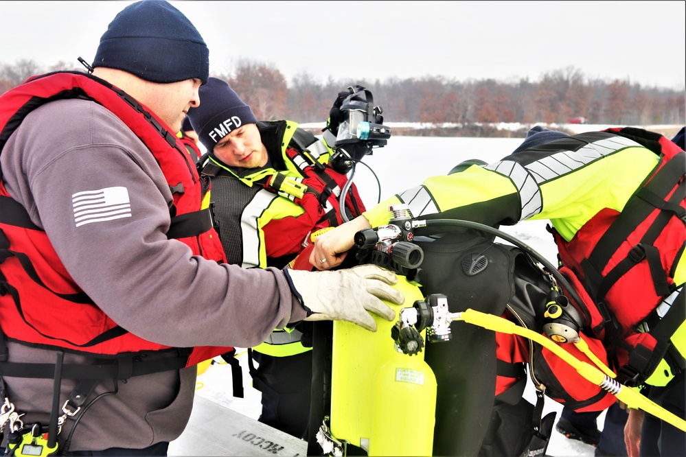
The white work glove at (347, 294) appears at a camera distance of 104.2 cm.
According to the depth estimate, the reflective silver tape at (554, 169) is 123.0 cm from the camera.
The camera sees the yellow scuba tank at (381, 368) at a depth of 98.9 cm.
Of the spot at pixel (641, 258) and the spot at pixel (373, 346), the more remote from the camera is the spot at pixel (641, 258).
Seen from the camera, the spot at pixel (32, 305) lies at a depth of 98.5 cm.
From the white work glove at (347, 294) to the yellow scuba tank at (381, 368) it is 14.6 cm.
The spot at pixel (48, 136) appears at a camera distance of 90.9 cm.
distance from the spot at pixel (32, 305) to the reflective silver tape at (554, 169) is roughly 105.2 cm
